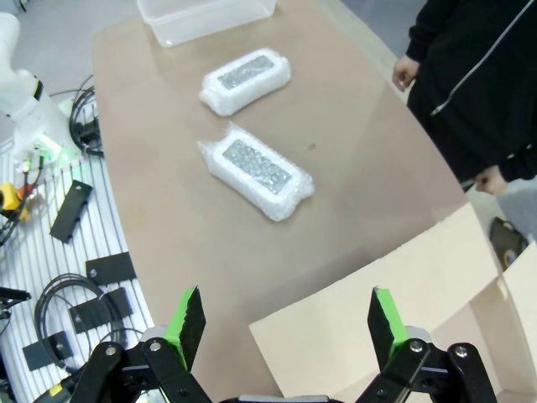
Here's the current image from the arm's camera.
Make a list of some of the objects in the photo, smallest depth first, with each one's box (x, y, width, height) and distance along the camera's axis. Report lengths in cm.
open cardboard box: [250, 205, 287, 198]; 33.7 cm
bubble wrapped package: [198, 123, 117, 98]; 44.8 cm
black rectangular plate: [23, 331, 50, 40]; 49.4 cm
bubble wrapped package: [200, 49, 91, 68]; 50.7 cm
clear plastic container: [137, 0, 139, 47]; 53.5 cm
black rectangular plate: [69, 287, 64, 46]; 53.9 cm
black rectangular plate: [86, 252, 50, 33]; 57.6 cm
black rectangular plate: [50, 181, 42, 62]; 60.8 cm
black rectangular plate: [490, 217, 38, 54]; 127.5 cm

